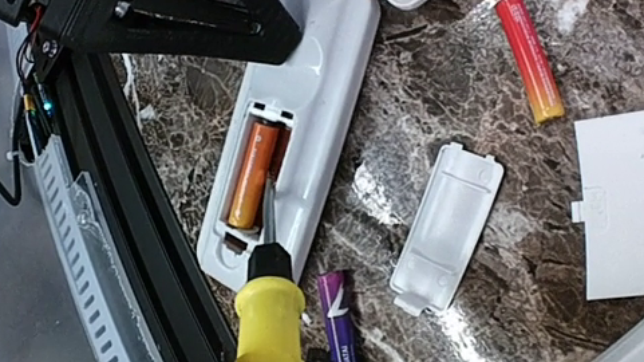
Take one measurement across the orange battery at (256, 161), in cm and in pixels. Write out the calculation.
Physical size ≈ 4.3 cm
Edges: (239, 227), (267, 122)
Apparent size = √((267 - 239)² + (227 - 122)²) = 109 px
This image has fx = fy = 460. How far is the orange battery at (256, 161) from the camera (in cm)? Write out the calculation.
Depth = focal length × physical size / apparent size = 460 × 4.3 / 109 = 18.1 cm
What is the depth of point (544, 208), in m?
0.129
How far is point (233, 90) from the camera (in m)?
0.216
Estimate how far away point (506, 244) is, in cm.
13.6
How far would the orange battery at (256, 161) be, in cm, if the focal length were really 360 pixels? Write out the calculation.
Depth = focal length × physical size / apparent size = 360 × 4.3 / 109 = 14.2 cm
